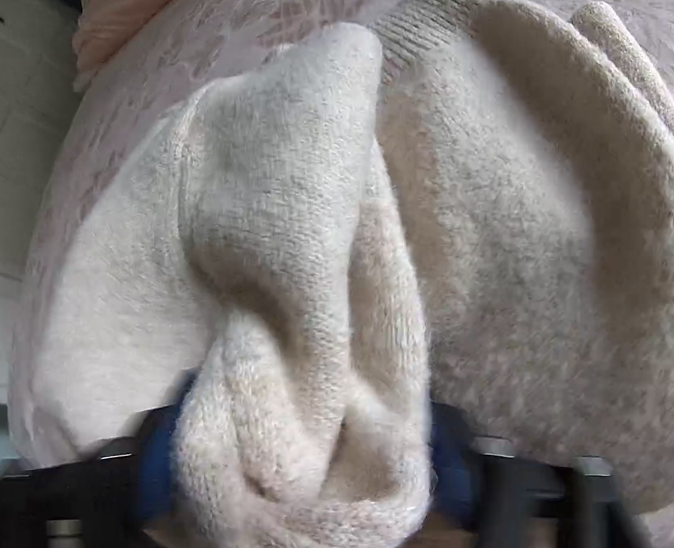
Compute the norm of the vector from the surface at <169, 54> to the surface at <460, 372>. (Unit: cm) That's roughly 57.2 cm.
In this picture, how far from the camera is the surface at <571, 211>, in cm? Somewhere near 11.5 cm.
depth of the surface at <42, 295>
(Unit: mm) That's 426 mm.
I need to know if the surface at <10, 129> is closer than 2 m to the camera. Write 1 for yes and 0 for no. 1
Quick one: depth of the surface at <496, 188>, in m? About 0.124 m.
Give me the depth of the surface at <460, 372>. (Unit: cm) Depth: 12.6 cm.
